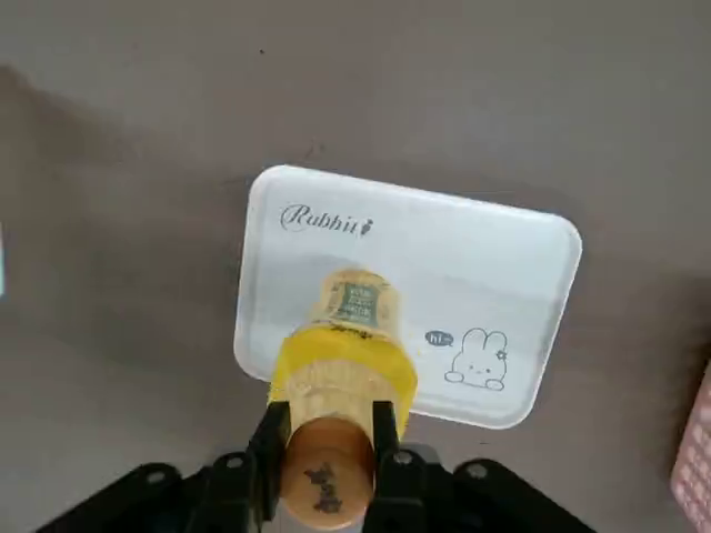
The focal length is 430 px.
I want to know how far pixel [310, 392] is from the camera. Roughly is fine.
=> approx. 16 centimetres
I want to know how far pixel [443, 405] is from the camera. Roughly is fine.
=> approx. 44 centimetres
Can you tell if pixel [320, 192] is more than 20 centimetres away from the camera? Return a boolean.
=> true
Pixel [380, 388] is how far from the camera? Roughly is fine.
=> approx. 17 centimetres
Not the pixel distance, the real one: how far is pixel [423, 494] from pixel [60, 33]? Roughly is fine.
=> approx. 49 centimetres
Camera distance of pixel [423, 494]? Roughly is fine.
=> approx. 9 centimetres
